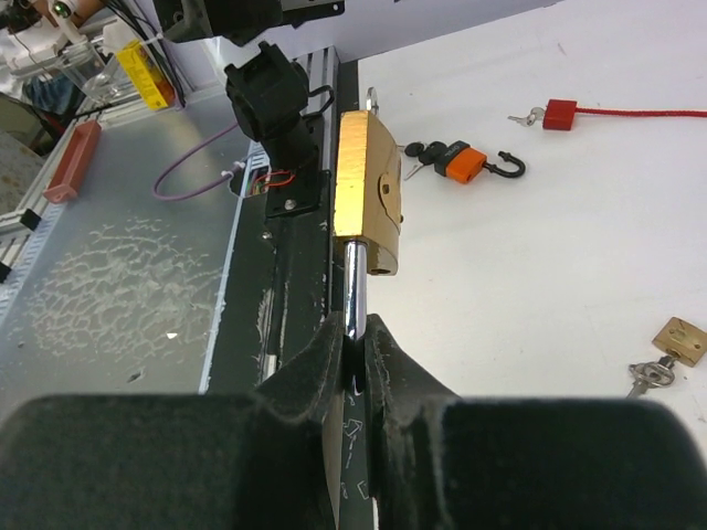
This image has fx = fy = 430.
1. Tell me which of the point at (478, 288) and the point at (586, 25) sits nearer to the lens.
point at (478, 288)
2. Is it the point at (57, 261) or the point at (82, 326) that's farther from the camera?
point at (57, 261)
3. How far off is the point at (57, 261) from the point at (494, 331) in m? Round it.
0.61
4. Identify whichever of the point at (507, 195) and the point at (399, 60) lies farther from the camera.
point at (399, 60)
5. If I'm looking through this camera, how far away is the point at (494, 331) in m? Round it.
0.38
